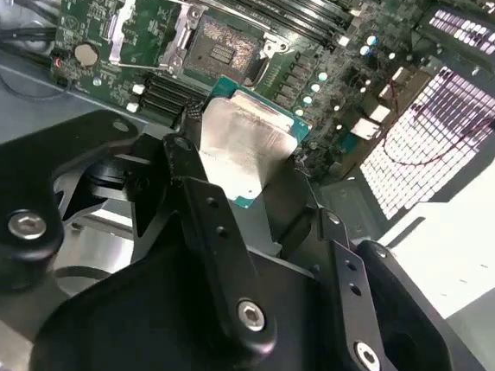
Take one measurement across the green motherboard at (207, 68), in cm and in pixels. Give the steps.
Real span ≈ 32.9 cm
Edge pixels: (53, 68), (411, 68)
Apparent span = 411 - 53 = 358 px
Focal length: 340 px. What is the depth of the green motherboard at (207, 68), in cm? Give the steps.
Distance = focal length × real span / apparent span = 340 × 32.9 / 358 = 31.2 cm
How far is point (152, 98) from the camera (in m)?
0.335
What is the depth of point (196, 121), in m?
0.134
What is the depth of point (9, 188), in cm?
6.5
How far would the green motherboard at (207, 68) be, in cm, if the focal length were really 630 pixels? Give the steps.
Distance = focal length × real span / apparent span = 630 × 32.9 / 358 = 57.9 cm
